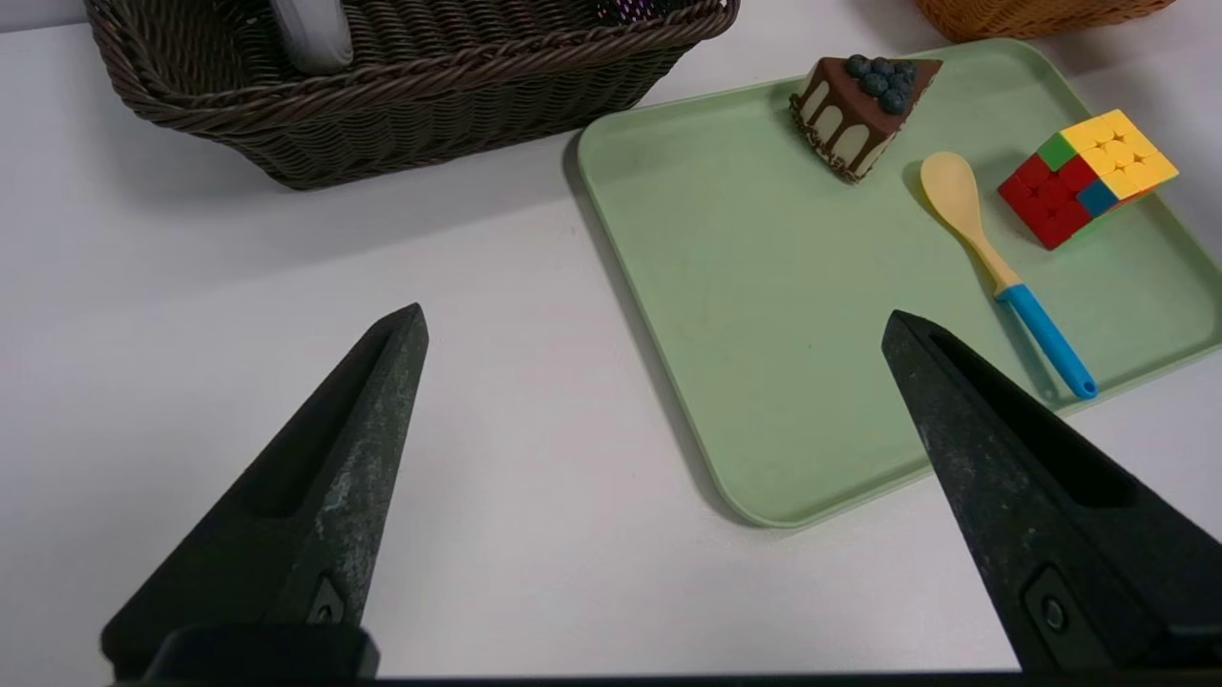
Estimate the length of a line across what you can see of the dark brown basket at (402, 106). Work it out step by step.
Actual size ~ 26.4 cm
Opposite edges: (118, 95), (643, 95)
Size in pixels = 643 - 118 = 525 px
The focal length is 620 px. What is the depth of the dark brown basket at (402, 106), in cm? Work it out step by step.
Distance = focal length * actual size / size in pixels = 620 * 26.4 / 525 = 31.2 cm
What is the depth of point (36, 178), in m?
0.337
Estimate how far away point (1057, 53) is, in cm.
49.2
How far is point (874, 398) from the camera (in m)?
0.344
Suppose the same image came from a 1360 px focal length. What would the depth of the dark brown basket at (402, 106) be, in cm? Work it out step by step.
Distance = focal length * actual size / size in pixels = 1360 * 26.4 / 525 = 68.4 cm
